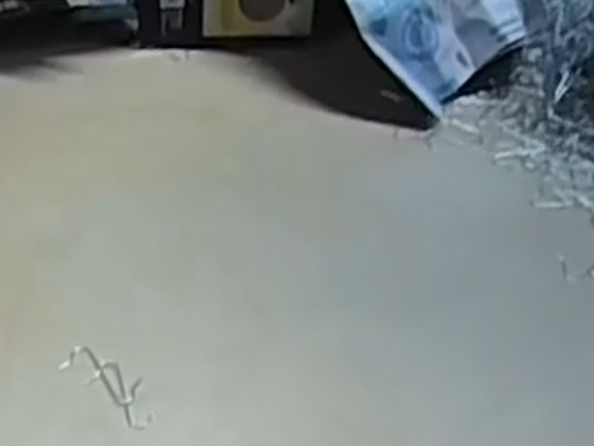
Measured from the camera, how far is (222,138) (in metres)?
0.555

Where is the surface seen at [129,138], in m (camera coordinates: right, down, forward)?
(-0.086, -0.044, 0.547)

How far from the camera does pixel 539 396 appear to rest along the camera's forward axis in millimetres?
447

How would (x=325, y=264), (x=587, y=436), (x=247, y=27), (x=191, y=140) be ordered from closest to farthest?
1. (x=587, y=436)
2. (x=325, y=264)
3. (x=191, y=140)
4. (x=247, y=27)

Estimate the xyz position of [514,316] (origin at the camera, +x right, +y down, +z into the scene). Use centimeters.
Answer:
(9.8, 4.2, 48.2)

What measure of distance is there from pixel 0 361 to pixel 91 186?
11.7cm

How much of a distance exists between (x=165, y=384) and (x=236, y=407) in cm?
3.1

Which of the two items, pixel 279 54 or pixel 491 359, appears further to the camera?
pixel 279 54

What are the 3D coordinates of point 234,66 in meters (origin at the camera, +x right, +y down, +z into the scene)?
(-0.035, -0.088, 0.605)

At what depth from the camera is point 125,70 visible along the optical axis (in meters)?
0.591

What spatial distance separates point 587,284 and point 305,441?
0.560 feet

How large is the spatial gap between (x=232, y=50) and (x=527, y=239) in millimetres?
205

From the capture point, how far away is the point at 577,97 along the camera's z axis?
23.94 inches

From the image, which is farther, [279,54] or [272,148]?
[279,54]

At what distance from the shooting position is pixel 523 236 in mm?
526

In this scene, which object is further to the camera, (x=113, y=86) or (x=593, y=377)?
(x=113, y=86)

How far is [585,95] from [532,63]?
0.138 ft

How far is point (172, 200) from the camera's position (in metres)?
0.514

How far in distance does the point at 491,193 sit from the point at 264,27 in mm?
164

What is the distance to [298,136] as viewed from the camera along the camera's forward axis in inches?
22.18

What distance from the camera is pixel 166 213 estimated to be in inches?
19.98

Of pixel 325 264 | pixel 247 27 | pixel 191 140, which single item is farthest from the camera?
pixel 247 27

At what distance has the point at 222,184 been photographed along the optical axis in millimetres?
529
